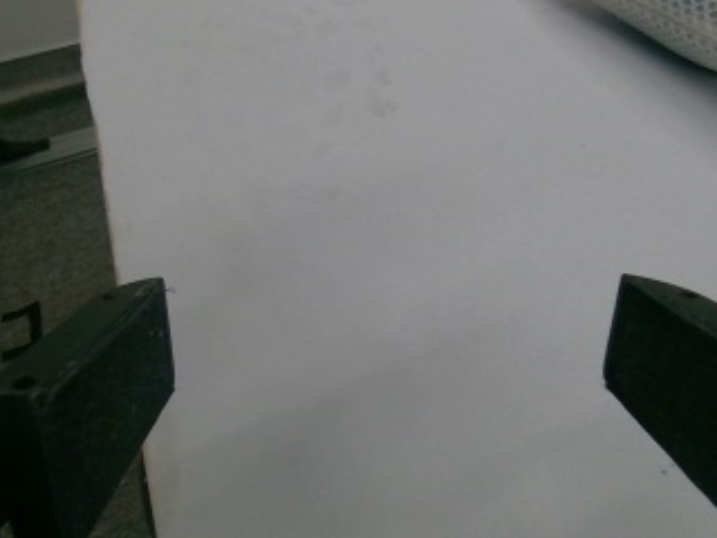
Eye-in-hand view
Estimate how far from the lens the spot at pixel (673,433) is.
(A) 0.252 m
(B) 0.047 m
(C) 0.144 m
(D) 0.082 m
D
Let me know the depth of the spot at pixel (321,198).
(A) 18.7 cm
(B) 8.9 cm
A
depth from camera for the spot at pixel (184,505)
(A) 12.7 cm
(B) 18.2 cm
A
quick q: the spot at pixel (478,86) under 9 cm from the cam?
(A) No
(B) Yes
A
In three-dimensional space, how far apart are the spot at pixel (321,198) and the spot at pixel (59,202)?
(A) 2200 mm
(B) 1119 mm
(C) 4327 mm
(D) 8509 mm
B
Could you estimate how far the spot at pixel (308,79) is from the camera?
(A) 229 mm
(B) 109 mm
A
